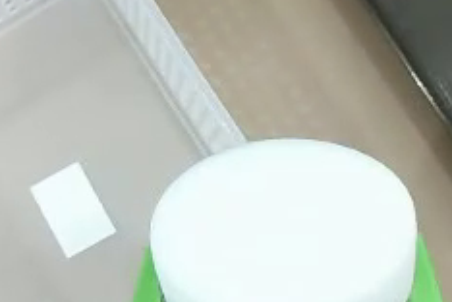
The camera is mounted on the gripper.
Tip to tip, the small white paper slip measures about 5 cm.
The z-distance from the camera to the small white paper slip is 42 cm.
